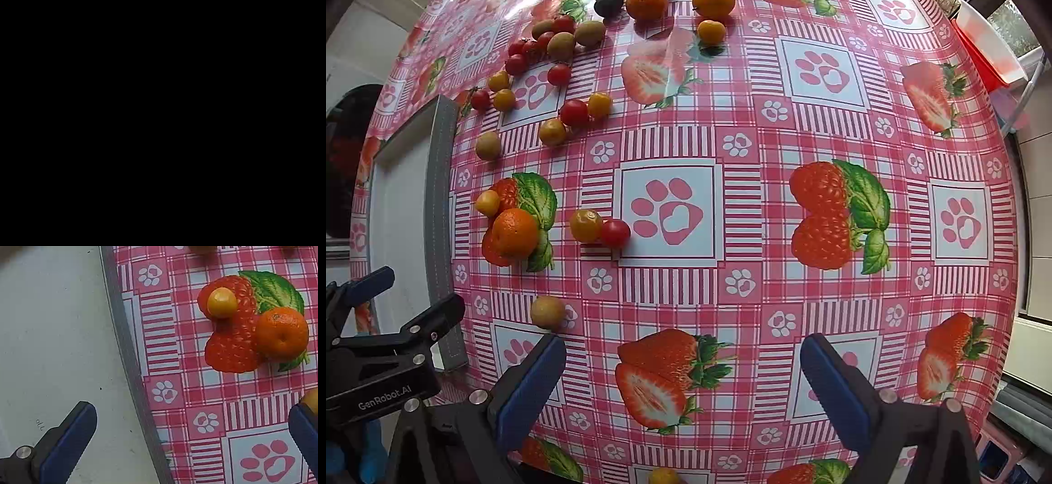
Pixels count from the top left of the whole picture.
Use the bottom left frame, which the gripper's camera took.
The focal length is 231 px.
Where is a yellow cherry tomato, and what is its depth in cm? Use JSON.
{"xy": [222, 302], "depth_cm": 16.2}
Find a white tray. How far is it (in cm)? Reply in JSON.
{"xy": [39, 343], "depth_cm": 18.8}
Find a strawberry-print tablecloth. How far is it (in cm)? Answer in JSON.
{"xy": [263, 392], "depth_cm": 17.4}
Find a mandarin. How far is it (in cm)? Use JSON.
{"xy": [282, 333], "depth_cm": 14.3}
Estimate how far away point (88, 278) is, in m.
0.186
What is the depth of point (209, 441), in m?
0.177
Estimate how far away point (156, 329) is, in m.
0.183
